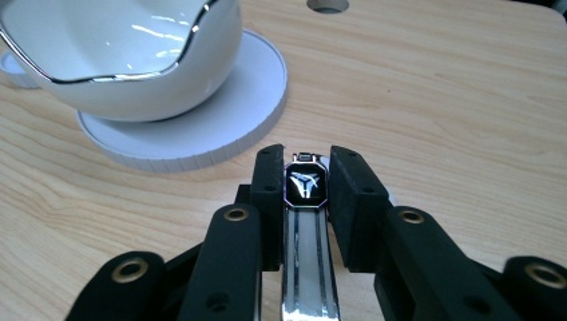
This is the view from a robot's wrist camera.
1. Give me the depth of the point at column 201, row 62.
Around 16.2 cm.
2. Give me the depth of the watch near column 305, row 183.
Around 11.0 cm.
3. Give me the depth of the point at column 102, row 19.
Around 22.1 cm.
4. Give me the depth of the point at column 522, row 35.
Around 29.6 cm.
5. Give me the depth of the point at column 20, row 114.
Around 23.5 cm.
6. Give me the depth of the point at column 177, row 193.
Around 19.0 cm.
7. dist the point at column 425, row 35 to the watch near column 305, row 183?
Around 27.0 cm.
